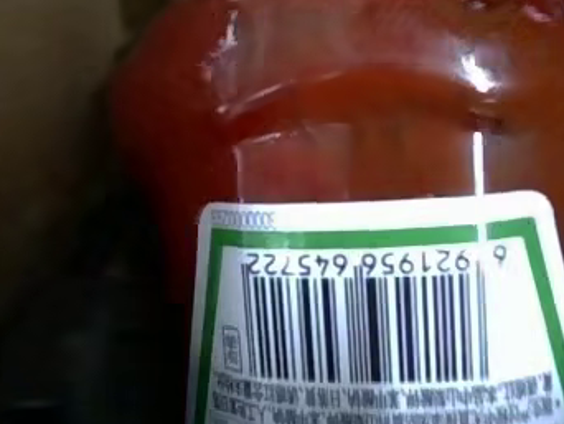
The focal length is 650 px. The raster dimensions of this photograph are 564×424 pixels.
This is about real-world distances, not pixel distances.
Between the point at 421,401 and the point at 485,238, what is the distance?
17 mm

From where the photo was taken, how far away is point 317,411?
0.216 feet

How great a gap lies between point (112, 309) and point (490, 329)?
3.7 centimetres

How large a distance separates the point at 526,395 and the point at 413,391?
1.2 centimetres

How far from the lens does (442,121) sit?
0.200 ft

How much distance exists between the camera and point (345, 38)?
0.061 meters

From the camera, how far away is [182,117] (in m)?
0.067

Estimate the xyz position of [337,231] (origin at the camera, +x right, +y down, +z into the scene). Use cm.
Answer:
(0.5, 0.2, 6.3)

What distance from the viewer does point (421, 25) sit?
0.198 feet

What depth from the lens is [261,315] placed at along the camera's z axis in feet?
0.218

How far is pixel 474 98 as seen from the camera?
6.0cm

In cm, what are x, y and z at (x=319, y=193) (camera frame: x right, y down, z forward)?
(0.4, -0.2, 6.3)

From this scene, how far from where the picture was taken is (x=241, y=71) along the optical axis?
64 millimetres

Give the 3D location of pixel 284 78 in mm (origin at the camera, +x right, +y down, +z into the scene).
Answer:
(0, -13, 62)

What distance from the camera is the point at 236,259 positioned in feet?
0.219
